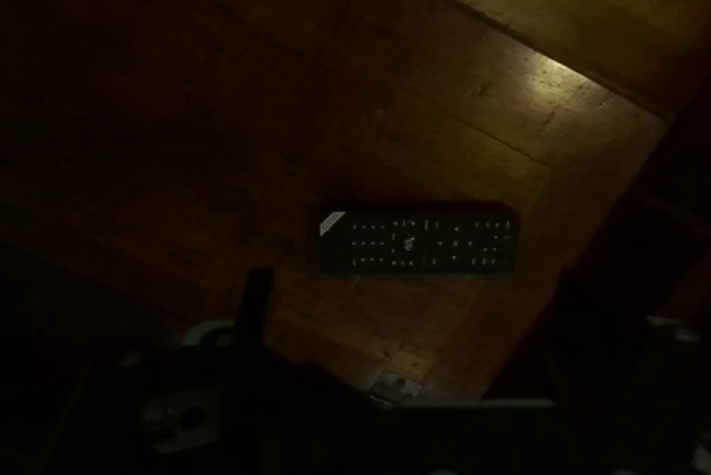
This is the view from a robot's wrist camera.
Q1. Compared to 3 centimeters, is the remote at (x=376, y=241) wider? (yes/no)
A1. Yes.

